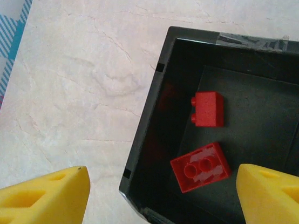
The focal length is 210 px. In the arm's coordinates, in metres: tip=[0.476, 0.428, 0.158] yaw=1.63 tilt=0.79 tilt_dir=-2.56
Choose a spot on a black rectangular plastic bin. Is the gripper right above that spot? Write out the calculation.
Black rectangular plastic bin: at (150, 101)
Spot straight below the gripper: (219, 157)
Error right in the image ≈ -0.038 m
Error up in the image ≈ 0.046 m
Image right, in the arm's axes = (cos(yaw), sin(yaw)) = (cos(1.63), sin(1.63)) = (-0.059, 0.998)
Image up, in the arm's axes = (-sin(yaw), cos(yaw)) = (-0.998, -0.059)
Move = error right * image right + error up * image up = -0.038 * (-0.059, 0.998) + 0.046 * (-0.998, -0.059) = (-0.044, -0.041) m
Target = tip + move = (0.476, 0.428) + (-0.044, -0.041) = (0.432, 0.387) m
Distance to move = sqrt((-0.044)^2 + (-0.041)^2) = 0.060 m
Lined up (within 0.02 m)? 0.060 >= 0.02, so no
